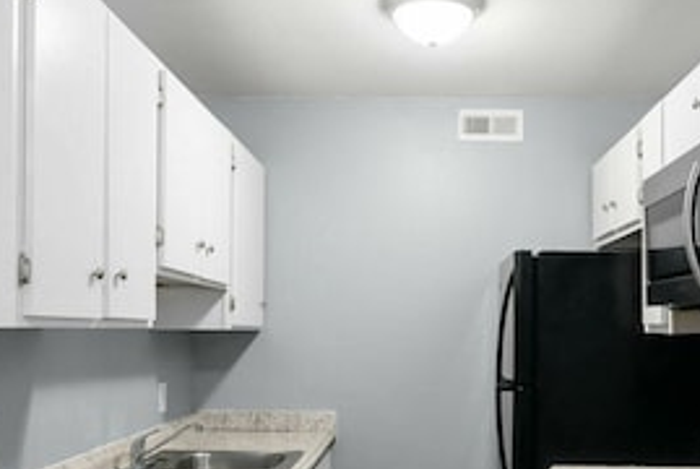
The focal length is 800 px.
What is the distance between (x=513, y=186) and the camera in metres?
3.98

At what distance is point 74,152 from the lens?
186cm

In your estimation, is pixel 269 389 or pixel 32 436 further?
pixel 269 389

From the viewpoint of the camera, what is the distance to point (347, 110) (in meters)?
4.12

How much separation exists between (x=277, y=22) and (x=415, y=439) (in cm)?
200

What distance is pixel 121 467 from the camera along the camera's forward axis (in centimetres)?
296

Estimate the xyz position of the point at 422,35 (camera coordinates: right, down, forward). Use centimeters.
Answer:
(27, -69, 294)

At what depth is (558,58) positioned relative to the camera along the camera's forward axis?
3456 millimetres

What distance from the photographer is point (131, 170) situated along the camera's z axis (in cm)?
219

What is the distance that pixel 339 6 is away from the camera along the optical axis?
9.83 ft

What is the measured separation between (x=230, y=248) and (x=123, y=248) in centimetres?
116

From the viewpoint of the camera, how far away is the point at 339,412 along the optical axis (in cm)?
392

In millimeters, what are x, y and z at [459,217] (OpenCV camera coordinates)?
(550, -72, 3992)

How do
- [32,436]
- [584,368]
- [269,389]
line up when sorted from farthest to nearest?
1. [269,389]
2. [584,368]
3. [32,436]

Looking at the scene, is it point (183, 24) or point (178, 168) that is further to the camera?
point (183, 24)

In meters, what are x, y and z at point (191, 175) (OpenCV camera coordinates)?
(-0.51, -0.18, 2.74)

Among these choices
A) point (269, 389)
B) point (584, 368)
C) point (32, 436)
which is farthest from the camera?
point (269, 389)

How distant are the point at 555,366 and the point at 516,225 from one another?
1.15 metres

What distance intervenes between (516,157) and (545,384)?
1.43m

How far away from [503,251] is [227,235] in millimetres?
1436

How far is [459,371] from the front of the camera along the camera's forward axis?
3.88 metres

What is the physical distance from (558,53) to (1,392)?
2.45m

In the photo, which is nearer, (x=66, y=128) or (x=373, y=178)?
(x=66, y=128)
